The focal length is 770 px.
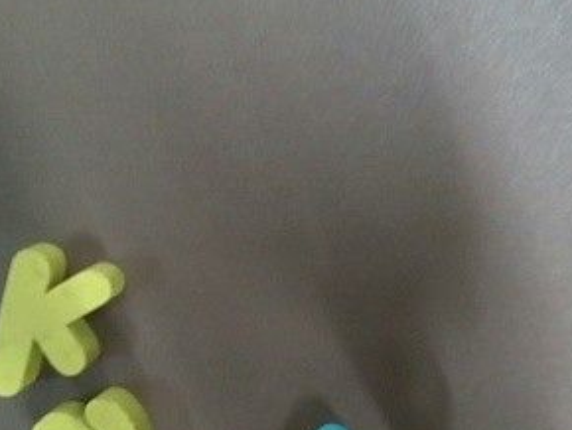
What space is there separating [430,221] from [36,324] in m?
0.09

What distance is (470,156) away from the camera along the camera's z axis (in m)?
0.15

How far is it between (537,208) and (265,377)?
69 mm

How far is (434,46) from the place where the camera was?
15.2cm

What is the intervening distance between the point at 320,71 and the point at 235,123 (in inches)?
0.80

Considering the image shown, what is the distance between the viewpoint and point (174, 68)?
0.16m

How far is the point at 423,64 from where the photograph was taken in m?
0.15

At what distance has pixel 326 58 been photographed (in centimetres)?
15.5

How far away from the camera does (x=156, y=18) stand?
15.9 centimetres

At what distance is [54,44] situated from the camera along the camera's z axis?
0.536ft

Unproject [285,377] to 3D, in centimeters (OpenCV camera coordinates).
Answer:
(0.0, 3.6, 16.7)

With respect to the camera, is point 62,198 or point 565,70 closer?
point 565,70

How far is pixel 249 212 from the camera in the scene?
16.3cm

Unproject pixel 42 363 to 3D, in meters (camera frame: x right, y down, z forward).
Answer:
(-0.053, 0.033, 0.175)

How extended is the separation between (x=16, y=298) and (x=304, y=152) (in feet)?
0.22

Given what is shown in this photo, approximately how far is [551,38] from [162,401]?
113mm

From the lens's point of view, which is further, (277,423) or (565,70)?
(277,423)

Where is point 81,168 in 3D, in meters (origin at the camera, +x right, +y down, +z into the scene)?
(-0.042, -0.010, 0.167)

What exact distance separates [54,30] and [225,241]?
0.181 feet

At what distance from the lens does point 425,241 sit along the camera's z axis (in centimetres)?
15.8
